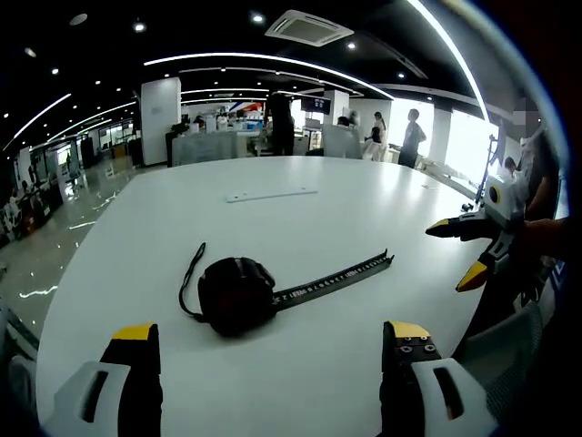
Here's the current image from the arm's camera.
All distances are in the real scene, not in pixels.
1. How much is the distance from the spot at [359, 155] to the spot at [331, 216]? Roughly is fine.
About 1402 mm.
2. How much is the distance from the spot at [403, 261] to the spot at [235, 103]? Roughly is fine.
About 6646 mm.
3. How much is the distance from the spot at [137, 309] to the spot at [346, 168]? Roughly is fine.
About 990 mm.
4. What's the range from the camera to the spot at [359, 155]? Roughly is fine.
About 1559 mm.
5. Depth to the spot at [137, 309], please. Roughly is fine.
About 208 mm.
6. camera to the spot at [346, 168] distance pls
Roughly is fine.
About 916 mm.
